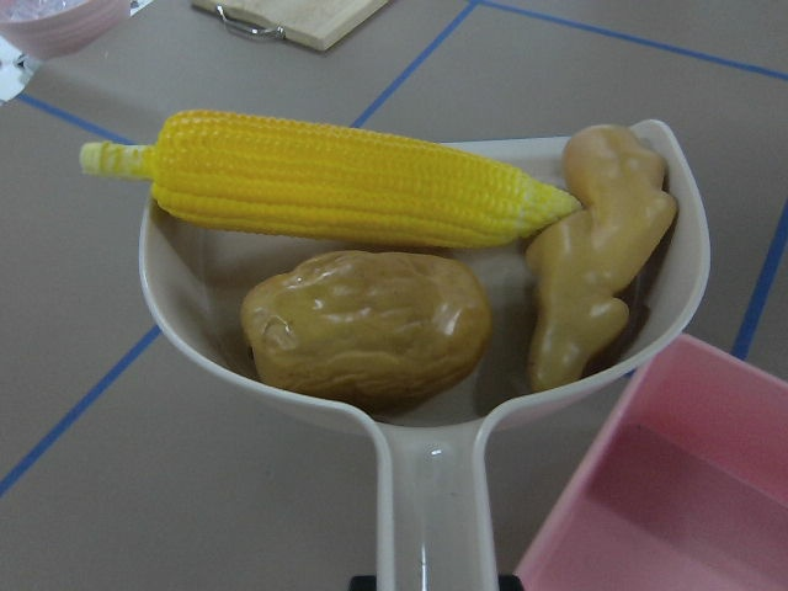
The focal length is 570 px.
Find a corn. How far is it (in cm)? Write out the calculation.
Pixel: (225, 171)
Edges: (80, 156), (578, 206)
Size in the image = √((578 - 80)² + (206 - 156)²) = 501 px
Physical size ≈ 18.9 cm
Distance = focal length × physical size / size in the image = 570 × 18.9 / 501 = 21.5 cm
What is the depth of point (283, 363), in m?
0.202
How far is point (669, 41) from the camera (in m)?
0.622
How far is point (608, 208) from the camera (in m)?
0.224
